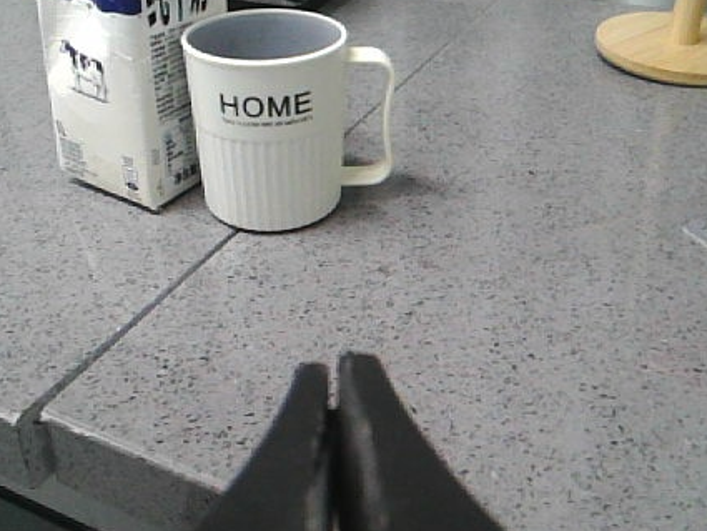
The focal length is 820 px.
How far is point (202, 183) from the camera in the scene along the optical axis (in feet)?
1.540

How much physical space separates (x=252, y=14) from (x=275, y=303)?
6.33 inches

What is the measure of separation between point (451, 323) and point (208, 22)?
19.8 cm

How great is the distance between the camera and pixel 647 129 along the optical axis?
52.4 centimetres

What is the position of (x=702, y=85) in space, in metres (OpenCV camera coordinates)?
(0.244, -0.126, 0.574)

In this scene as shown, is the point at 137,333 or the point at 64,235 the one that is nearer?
the point at 137,333

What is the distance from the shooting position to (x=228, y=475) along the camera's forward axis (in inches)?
11.75

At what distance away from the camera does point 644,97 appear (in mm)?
566

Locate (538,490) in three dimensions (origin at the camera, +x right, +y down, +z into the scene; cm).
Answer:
(6.3, 7.7, 29.3)

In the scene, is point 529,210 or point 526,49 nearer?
point 529,210

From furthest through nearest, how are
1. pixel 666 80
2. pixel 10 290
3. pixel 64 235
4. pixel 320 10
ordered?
1. pixel 320 10
2. pixel 666 80
3. pixel 64 235
4. pixel 10 290

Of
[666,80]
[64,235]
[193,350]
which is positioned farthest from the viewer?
[666,80]

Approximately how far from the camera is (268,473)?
0.276 ft

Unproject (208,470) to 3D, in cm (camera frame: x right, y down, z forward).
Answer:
(-5.2, 7.3, 30.0)

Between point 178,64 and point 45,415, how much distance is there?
186 millimetres

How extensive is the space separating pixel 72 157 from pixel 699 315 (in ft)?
1.093

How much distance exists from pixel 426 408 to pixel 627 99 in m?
0.335

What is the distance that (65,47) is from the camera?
0.409m

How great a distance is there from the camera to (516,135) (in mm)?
520

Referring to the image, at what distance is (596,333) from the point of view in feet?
1.181

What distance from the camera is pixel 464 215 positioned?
441 mm

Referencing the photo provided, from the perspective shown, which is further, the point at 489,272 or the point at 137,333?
the point at 489,272
